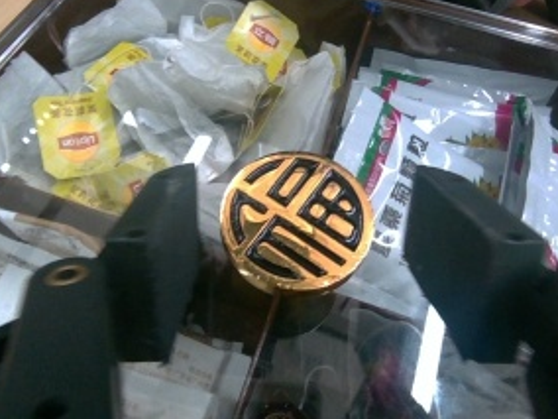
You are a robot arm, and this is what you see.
Scrolling through this picture from its lower end, which of the small round brass-coloured disc located at (295, 219) or the small packet located at (73, 119) do you come across first?
Answer: The small round brass-coloured disc.
Which side of the small round brass-coloured disc located at (295, 219) needs a block so the small packet located at (73, 119) can't slide sideways into it, left or right, from the camera's view?
Answer: Left.
Suppose you tipped the photo onto its side so its top edge faced right. Which of the small packet located at (73, 119) or the small round brass-coloured disc located at (295, 219) would sit nearer the right edge?
Answer: The small packet.
If the arm picks up objects in order from the left of the image to the right, which does it grab first, the small packet located at (73, 119) or the small round brass-coloured disc located at (295, 219)?
Answer: The small packet.
